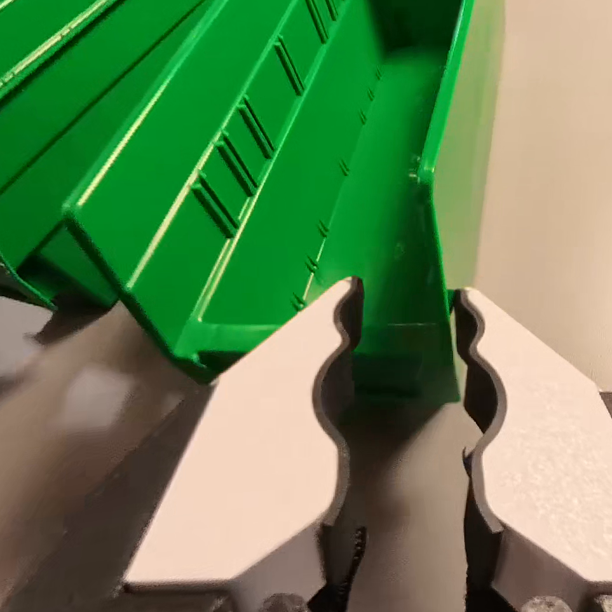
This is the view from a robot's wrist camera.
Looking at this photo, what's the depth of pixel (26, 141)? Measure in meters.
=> 0.248 m
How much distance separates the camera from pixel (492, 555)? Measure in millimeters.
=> 66 mm
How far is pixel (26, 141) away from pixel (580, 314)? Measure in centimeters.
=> 23.8 cm
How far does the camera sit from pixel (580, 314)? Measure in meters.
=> 0.182 m
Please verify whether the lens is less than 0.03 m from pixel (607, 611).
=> no
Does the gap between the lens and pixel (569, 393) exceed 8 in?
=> no
